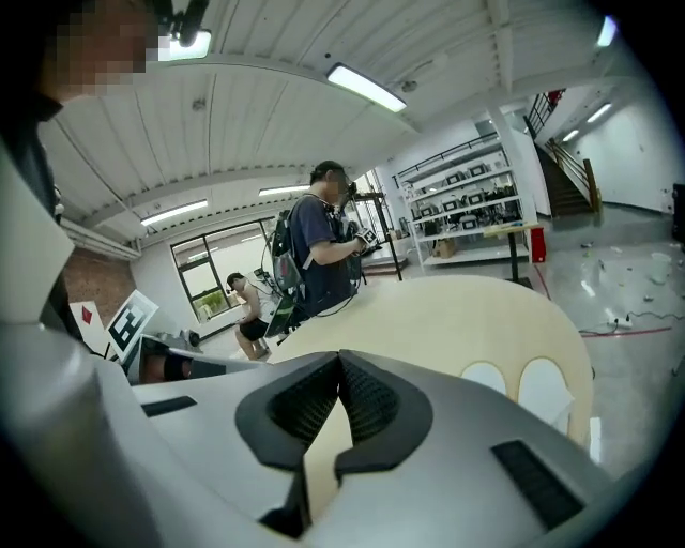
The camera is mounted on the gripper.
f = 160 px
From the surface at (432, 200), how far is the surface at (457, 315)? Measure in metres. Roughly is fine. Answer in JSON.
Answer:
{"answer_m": 3.25}
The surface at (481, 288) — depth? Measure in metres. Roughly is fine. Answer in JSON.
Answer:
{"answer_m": 0.53}
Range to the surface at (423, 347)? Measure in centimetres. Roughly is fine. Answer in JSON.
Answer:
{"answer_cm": 40}
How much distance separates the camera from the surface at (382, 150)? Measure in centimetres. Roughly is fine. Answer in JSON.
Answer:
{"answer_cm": 332}
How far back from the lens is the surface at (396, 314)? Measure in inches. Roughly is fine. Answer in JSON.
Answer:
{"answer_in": 25}
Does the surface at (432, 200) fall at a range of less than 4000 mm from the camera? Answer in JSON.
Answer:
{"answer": true}
